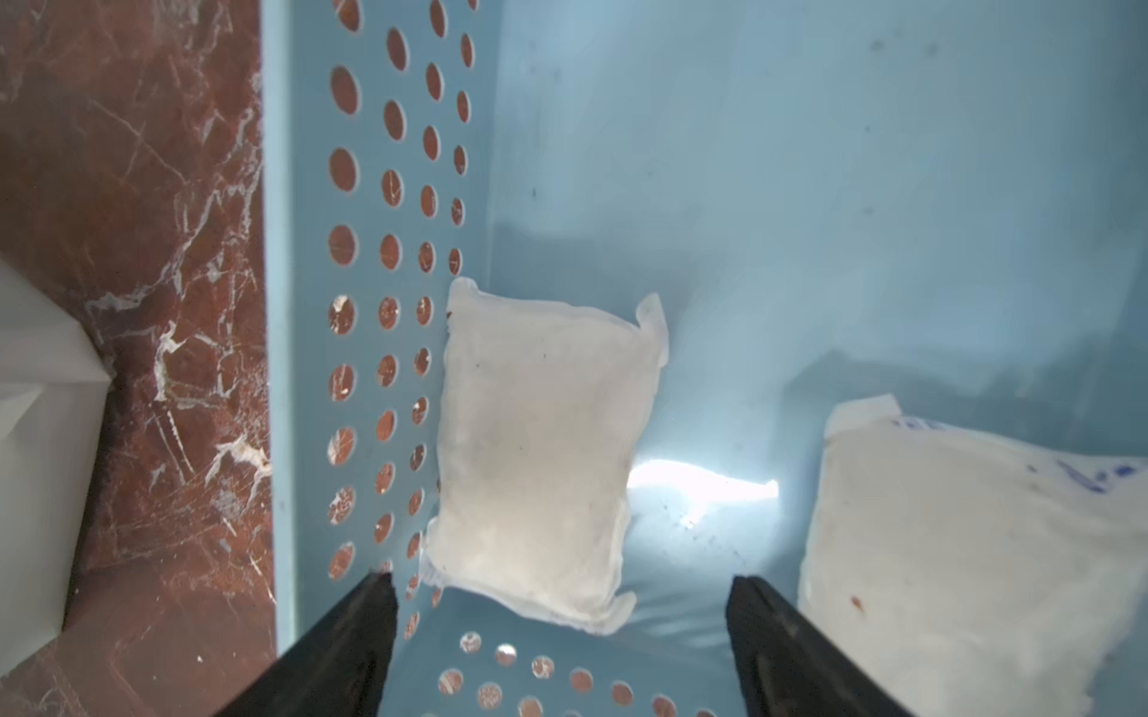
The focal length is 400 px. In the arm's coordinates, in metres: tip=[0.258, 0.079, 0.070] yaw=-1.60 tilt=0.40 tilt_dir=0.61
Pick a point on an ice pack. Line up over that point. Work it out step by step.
Ice pack: at (540, 447)
Going straight down, the gripper lands at: (590, 515)
Offset right in the picture ≈ -0.017 m
Offset up in the picture ≈ 0.020 m
Picture right, in the arm's axes = (cos(yaw), sin(yaw)) = (cos(-1.60), sin(-1.60)) = (-0.029, -1.000)
Picture up, in the arm's axes = (-sin(yaw), cos(yaw)) = (1.000, -0.029)
Move = offset right · picture right + offset up · picture up = -0.017 · (-0.029, -1.000) + 0.020 · (1.000, -0.029) = (0.020, 0.016) m
Goal = tip + move = (0.258, 0.079) + (0.020, 0.016) = (0.278, 0.095) m
Length of the move = √(0.020² + 0.016²) = 0.026 m
Lined up already (within 0.02 m)? 0.026 ≥ 0.02, so no
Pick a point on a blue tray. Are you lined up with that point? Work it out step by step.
Blue tray: at (807, 155)
Going straight down, the gripper lands at: (590, 515)
Offset right in the picture ≈ 0.062 m
Offset up in the picture ≈ 0.106 m
Picture right, in the arm's axes = (cos(yaw), sin(yaw)) = (cos(-1.60), sin(-1.60)) = (-0.029, -1.000)
Picture up, in the arm's axes = (-sin(yaw), cos(yaw)) = (1.000, -0.029)
Move = offset right · picture right + offset up · picture up = 0.062 · (-0.029, -1.000) + 0.106 · (1.000, -0.029) = (0.104, -0.065) m
Goal = tip + move = (0.258, 0.079) + (0.104, -0.065) = (0.362, 0.014) m
Length of the move = √(0.104² + (-0.065)²) = 0.123 m
Lined up (within 0.02 m)? 0.123 ≥ 0.02, so no
